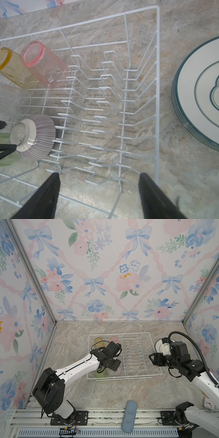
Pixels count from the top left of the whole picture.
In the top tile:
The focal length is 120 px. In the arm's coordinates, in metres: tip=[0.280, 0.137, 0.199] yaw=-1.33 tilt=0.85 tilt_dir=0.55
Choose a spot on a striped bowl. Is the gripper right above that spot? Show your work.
Striped bowl: at (39, 136)
Going straight down, the gripper lands at: (125, 163)
Offset right in the picture ≈ -0.181 m
Offset up in the picture ≈ 0.054 m
Picture right, in the arm's axes = (cos(yaw), sin(yaw)) = (cos(-1.33), sin(-1.33)) = (0.238, -0.971)
Picture up, in the arm's axes = (-sin(yaw), cos(yaw)) = (0.971, 0.238)
Move = offset right * picture right + offset up * picture up = -0.181 * (0.238, -0.971) + 0.054 * (0.971, 0.238) = (0.009, 0.189) m
Goal = tip + move = (0.280, 0.137) + (0.009, 0.189) = (0.289, 0.326) m
Distance to move = sqrt(0.009^2 + 0.189^2) = 0.189 m
Lined up (within 0.02 m)? 0.189 >= 0.02, so no
